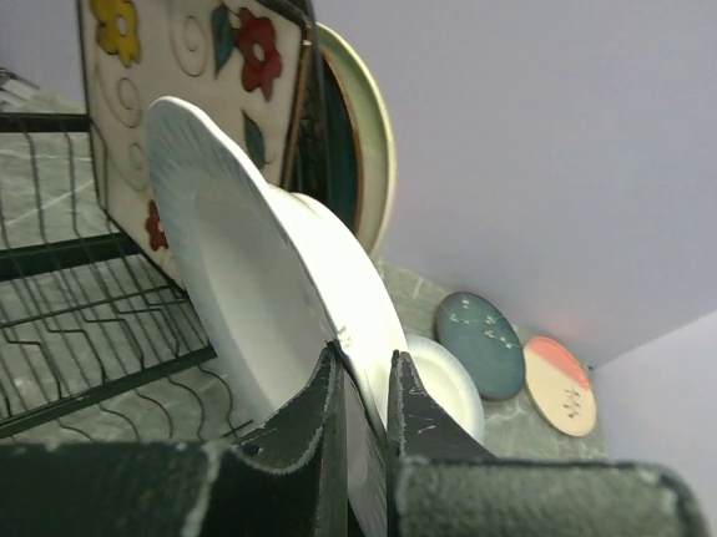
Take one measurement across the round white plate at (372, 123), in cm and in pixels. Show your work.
Real size ≈ 12.7 cm
Edges: (347, 42), (384, 233)
Apparent size = √((384 - 347)² + (233 - 42)²) = 195 px
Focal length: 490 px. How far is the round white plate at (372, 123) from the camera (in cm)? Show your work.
Depth = focal length × real size / apparent size = 490 × 12.7 / 195 = 31.9 cm
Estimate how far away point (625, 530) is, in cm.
3.0
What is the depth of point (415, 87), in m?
0.628
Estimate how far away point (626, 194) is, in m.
0.744
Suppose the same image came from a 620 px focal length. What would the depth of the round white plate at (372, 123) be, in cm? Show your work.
Depth = focal length × real size / apparent size = 620 × 12.7 / 195 = 40.4 cm
